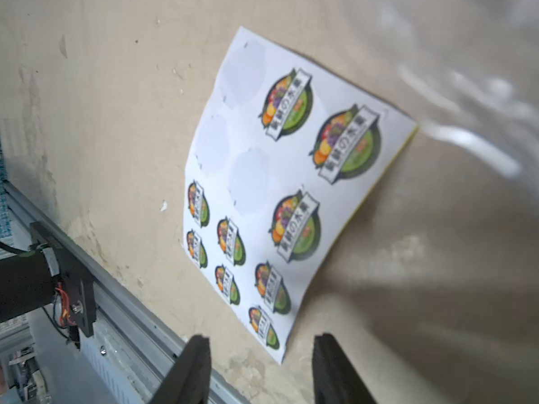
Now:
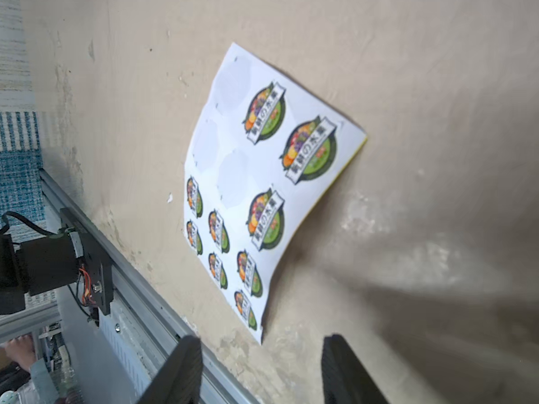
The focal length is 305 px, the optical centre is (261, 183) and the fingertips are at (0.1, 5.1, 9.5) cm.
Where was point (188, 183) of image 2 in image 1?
[190, 189]
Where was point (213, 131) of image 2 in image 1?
[221, 128]
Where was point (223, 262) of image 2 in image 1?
[235, 275]
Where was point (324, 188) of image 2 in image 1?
[369, 187]
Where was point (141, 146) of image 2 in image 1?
[128, 150]
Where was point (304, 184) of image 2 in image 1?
[344, 183]
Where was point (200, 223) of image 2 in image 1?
[205, 232]
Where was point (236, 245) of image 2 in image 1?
[255, 256]
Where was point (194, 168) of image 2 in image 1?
[198, 171]
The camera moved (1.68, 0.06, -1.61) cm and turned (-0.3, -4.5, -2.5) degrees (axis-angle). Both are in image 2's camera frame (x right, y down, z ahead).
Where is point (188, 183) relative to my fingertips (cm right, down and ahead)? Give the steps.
Same point in image 1: (190, 189)
Lens distortion: small
With the camera's turn undone = (190, 189) rotated by (0.3, 4.5, 2.5) degrees = (215, 185)
Shift in x = 215 - 188 = 27 px
Pixels from centre = 215 - 261 = -46 px
Depth = (focal length * move right - pixels from centre * move ahead) / shift = (305 * 1.68 - (-46) * (-1.61)) / 27 = (512.4 - 74.06) / 27 = 438.34 / 27 = 16.2 cm
Right of the camera = (x - centre x) * depth / focal length = (188 - 261) * 16.2 / 305 = -3.9 cm
Down from the camera = (y - centre y) * depth / focal length = (183 - 183) * 16.2 / 305 = 0.0 cm
From the fingertips = (right, down, depth) - fingertips = (-3.9, 0.0, 16.2) - (0.1, 5.1, 9.5) = (-4.0, -5.1, 6.7) cm
Would the fingertips close on that exact spot? no
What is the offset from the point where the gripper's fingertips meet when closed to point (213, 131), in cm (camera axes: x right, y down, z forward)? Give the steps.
Same point in image 1: (221, 128)
Lens distortion: small
With the camera's turn undone = (221, 128) rotated by (0.3, 4.5, 2.5) degrees = (248, 126)
Shift in x = 248 - 213 = 35 px
Pixels from centre = 248 - 261 = -13 px
Depth = (focal length * move right - pixels from centre * move ahead) / shift = (305 * 1.68 - (-13) * (-1.61)) / 35 = (512.4 - 20.93) / 35 = 491.47 / 35 = 14.0 cm
Right of the camera = (x - centre x) * depth / focal length = (213 - 261) * 14.0 / 305 = -2.2 cm
Down from the camera = (y - centre y) * depth / focal length = (131 - 183) * 14.0 / 305 = -2.4 cm
From the fingertips = (right, down, depth) - fingertips = (-2.2, -2.4, 14.0) - (0.1, 5.1, 9.5) = (-2.3, -7.5, 4.5) cm
Would the fingertips close on that exact spot? no
